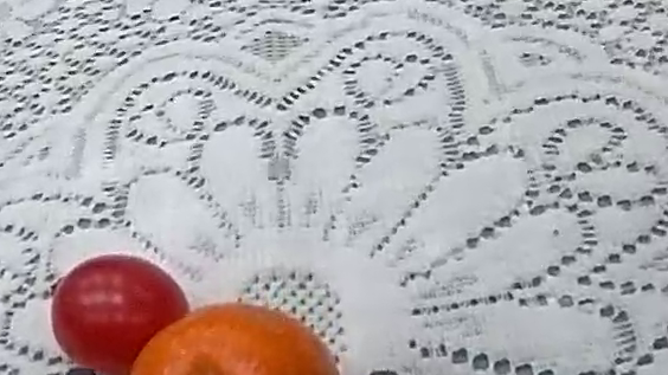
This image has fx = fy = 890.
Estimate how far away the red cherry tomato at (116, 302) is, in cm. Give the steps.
Actual span ≈ 2.9 cm
Edge pixels: (67, 354), (154, 265)
Span in the image = √((154 − 67)² + (354 − 265)²) = 124 px
Distance = focal length × actual span / span in the image = 890 × 2.9 / 124 = 20.8 cm
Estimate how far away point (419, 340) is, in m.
0.199
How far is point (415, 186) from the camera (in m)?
0.234
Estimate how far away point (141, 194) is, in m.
0.257
